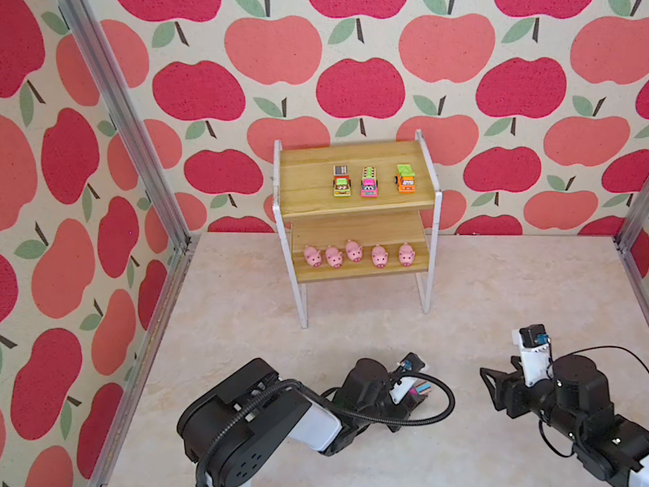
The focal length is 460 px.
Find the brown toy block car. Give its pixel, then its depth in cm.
(342, 183), 82.1 cm
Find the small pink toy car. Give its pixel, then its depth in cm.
(369, 189), 82.4 cm
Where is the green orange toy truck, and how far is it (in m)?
(405, 180), 0.832 m
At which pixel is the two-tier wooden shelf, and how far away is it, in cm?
(345, 214), 81.6 cm
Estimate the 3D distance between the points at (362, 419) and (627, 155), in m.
0.86
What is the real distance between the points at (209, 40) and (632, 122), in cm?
90.1
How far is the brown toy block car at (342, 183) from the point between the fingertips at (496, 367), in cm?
42.7
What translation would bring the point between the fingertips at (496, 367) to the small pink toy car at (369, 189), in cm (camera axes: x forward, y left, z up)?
-0.4, 22.6, 31.6
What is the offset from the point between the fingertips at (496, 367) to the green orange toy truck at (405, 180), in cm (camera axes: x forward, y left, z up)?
0.4, 16.3, 33.4
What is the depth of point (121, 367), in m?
0.99
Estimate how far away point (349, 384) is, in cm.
75.6
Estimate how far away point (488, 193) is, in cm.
117.4
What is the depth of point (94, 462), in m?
0.91
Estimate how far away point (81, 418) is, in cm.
86.9
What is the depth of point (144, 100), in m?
0.97
